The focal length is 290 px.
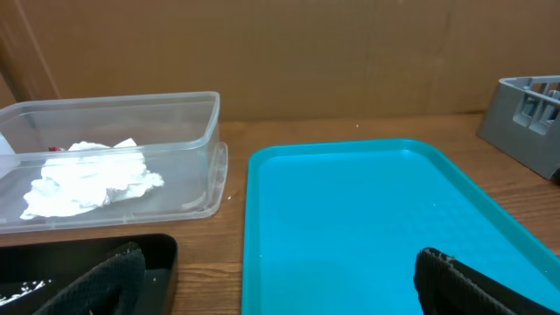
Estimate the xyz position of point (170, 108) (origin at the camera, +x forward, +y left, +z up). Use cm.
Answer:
(43.9, 17.2, 7.8)

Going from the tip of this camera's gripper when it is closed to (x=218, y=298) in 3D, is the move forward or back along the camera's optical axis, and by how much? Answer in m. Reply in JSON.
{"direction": "forward", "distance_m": 0.164}

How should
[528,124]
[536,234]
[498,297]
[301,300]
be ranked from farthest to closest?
[528,124] > [536,234] > [301,300] > [498,297]

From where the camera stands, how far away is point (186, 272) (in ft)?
0.932

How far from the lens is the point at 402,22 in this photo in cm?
52.0

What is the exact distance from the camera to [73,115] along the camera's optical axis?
1.429 feet

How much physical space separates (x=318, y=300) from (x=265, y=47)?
17.49 inches

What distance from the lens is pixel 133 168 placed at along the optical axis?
0.323 meters

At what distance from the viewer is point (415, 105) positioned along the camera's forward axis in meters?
0.607

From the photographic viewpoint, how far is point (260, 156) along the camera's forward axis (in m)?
0.452

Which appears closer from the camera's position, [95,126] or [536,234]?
[536,234]

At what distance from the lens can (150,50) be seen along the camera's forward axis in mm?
533

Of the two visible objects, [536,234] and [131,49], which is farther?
[131,49]

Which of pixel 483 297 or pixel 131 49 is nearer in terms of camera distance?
pixel 483 297

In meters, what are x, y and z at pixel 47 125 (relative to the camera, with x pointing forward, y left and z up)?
(0.440, 0.365, 0.051)

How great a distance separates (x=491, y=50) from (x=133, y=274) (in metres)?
0.701

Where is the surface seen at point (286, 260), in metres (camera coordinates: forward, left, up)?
(0.293, -0.006, -0.105)

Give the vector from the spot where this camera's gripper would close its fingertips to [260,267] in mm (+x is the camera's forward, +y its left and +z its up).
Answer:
(192, 20, -77)

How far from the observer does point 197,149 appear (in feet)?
0.995

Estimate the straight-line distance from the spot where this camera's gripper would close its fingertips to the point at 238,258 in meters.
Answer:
0.221

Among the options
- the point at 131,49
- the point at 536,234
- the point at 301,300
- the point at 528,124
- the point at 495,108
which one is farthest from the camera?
the point at 131,49

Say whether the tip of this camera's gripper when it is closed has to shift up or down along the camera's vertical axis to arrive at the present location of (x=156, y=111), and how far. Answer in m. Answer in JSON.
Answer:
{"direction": "up", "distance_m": 0.106}

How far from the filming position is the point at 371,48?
1.783 ft

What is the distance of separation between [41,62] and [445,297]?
721mm

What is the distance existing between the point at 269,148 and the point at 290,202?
12.1cm

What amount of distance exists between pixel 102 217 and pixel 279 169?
0.794 feet

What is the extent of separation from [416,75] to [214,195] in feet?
1.529
